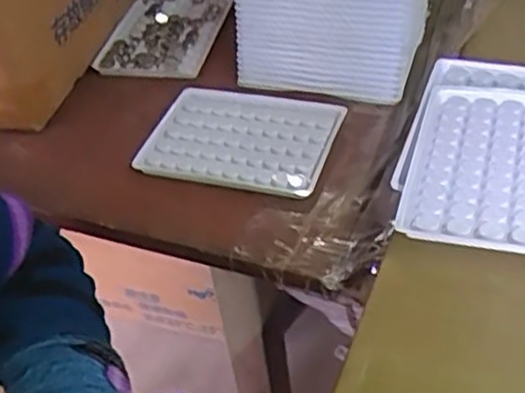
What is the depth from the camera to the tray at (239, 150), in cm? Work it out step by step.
Opposite edges: (153, 129), (328, 155)
Physical size parallel to the image plane ~ 12.4 cm
Size in the image = sqrt((328 - 153)**2 + (155 - 129)**2) = 177 px
Focal length ~ 730 px
Depth = focal length * physical size / size in the image = 730 * 12.4 / 177 = 51.1 cm
